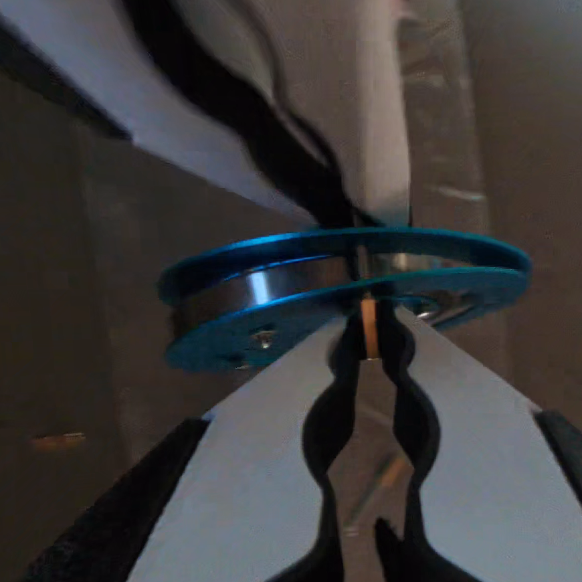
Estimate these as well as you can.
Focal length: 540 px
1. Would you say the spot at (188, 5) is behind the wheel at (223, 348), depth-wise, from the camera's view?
No.
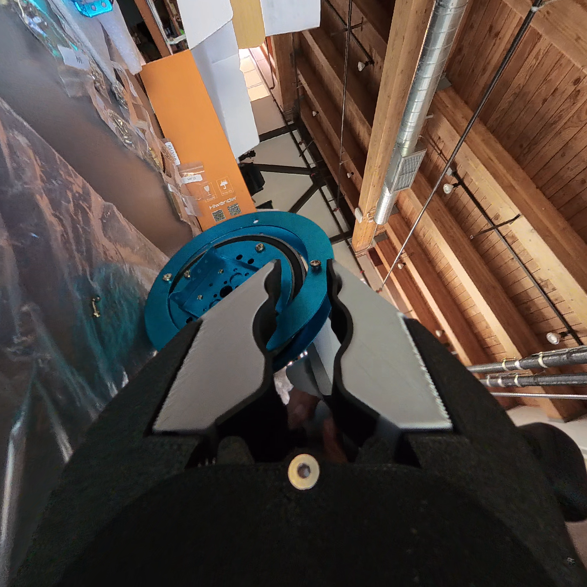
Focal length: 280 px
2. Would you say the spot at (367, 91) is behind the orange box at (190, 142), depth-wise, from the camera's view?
Yes.
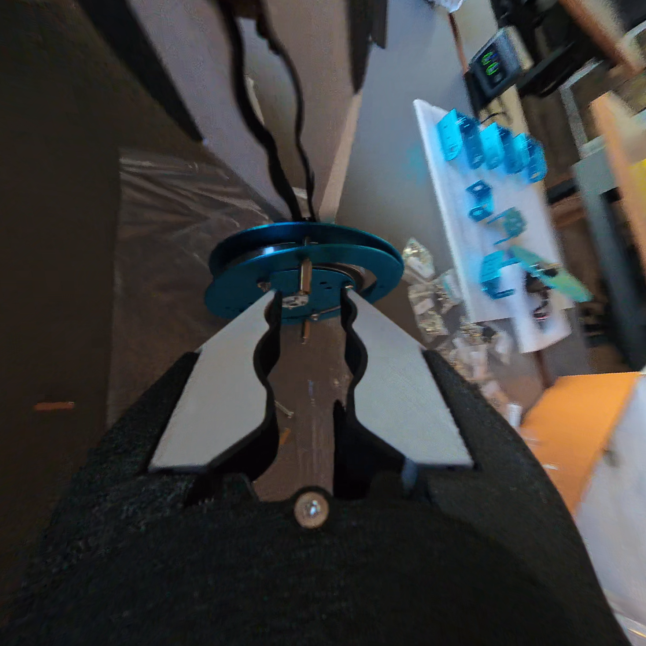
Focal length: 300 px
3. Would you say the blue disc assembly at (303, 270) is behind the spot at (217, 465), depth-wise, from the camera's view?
Yes.
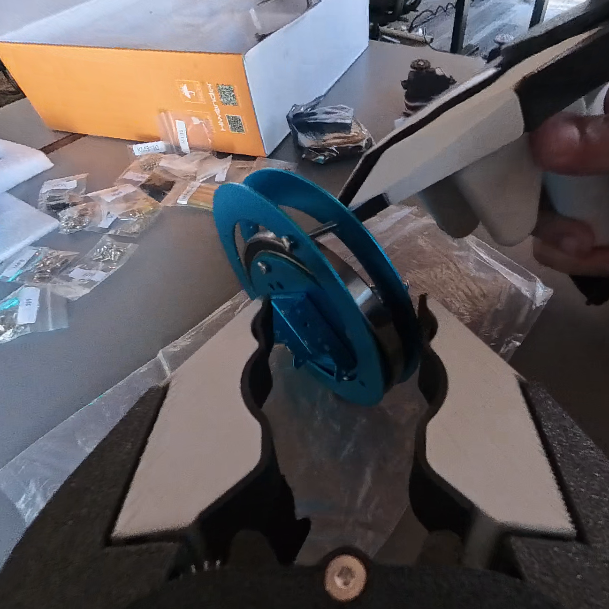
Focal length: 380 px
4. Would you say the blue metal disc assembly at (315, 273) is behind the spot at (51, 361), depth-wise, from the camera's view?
No.
